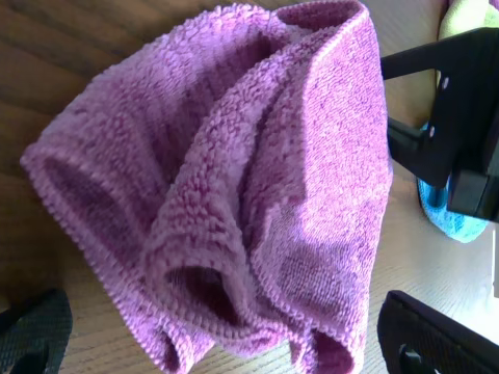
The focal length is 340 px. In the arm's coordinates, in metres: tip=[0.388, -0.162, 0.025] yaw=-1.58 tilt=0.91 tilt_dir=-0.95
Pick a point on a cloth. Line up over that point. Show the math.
Cloth: at (153, 177)
Where the gripper would land: (218, 307)
Gap right in the image: about -0.010 m
Gap up in the image: about 0.037 m
Image right, in the arm's axes = (cos(yaw), sin(yaw)) = (cos(-1.58), sin(-1.58)) = (-0.009, -1.000)
Image up, in the arm's axes = (-sin(yaw), cos(yaw)) = (1.000, -0.009)
Move = gap right * image right + gap up * image up = -0.010 * (-0.009, -1.000) + 0.037 * (1.000, -0.009) = (0.037, 0.010) m
Target = tip + move = (0.388, -0.162) + (0.037, 0.010) = (0.425, -0.152) m
Distance to move = sqrt(0.037^2 + 0.010^2) = 0.038 m
Lined up to begin with (within 0.02 m)? 0.038 >= 0.02, so no
